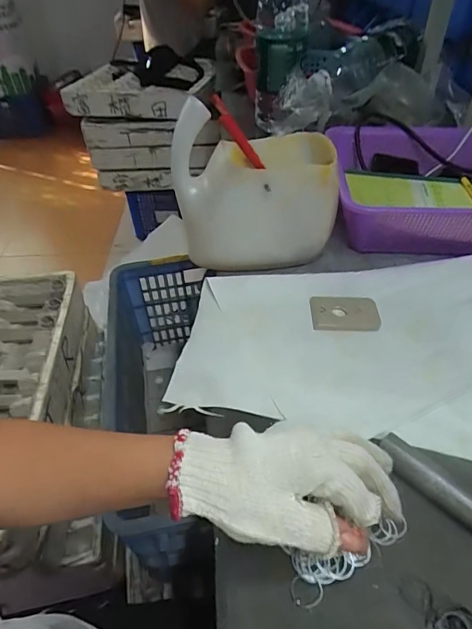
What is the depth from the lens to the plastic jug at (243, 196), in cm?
50.9
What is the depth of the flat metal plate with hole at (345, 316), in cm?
48.9
